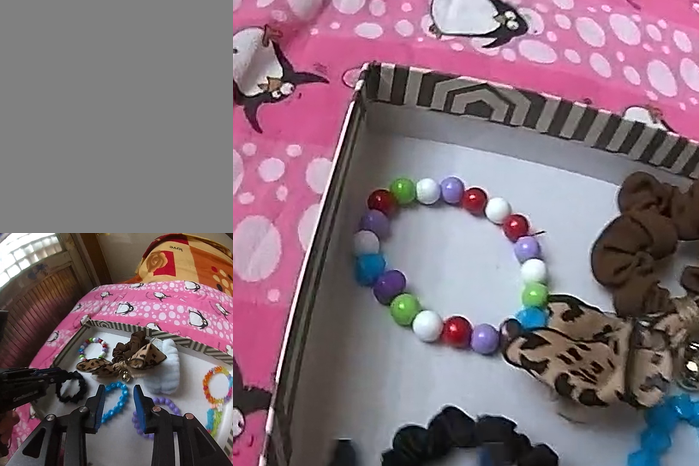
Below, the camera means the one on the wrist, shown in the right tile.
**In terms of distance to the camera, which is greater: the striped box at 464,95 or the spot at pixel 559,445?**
The striped box at 464,95.

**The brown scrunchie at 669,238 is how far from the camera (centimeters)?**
17.9 cm.

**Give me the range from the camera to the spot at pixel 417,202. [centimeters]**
19.3 cm.

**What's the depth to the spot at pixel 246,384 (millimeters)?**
144 mm.

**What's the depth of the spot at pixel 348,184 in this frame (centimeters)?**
17.1 cm.

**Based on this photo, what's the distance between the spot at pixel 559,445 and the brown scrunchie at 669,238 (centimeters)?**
8.2 cm.

